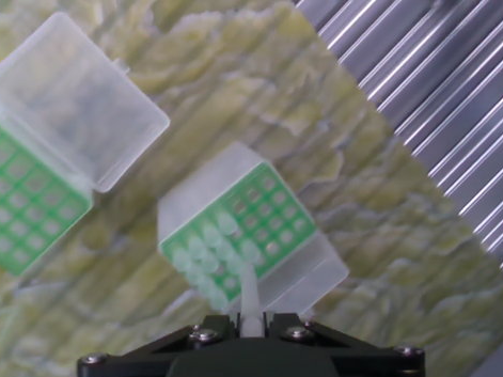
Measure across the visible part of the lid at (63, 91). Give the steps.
True size: about 14.8 cm
Edge pixels: (19, 47), (133, 162)
Size in the image = sqrt((133 - 19)^2 + (162 - 47)^2) = 162 px
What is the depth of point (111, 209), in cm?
53.9
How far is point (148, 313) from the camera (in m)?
0.586
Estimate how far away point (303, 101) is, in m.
0.561
